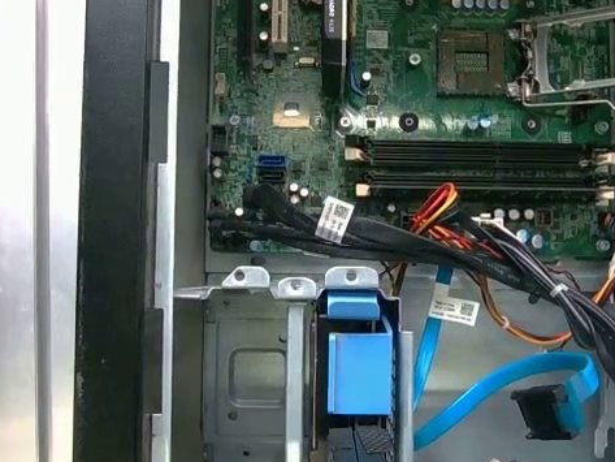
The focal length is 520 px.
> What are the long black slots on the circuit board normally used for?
Holding memory modules
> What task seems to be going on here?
A computer seems to be in the middle of being taken apart or put together.
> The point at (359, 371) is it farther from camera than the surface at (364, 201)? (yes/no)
no
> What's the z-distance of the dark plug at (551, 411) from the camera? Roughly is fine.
137 mm
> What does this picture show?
The inside of an open desktop computer case, with a green circuit board, bundled cables, and a metal drive bay holding a blue plastic part.
